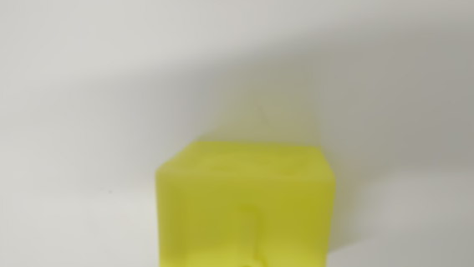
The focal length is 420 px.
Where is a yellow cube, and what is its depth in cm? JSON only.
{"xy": [246, 208], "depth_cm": 13.6}
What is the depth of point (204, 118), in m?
0.177
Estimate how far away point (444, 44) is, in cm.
17.0
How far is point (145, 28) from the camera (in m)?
0.168
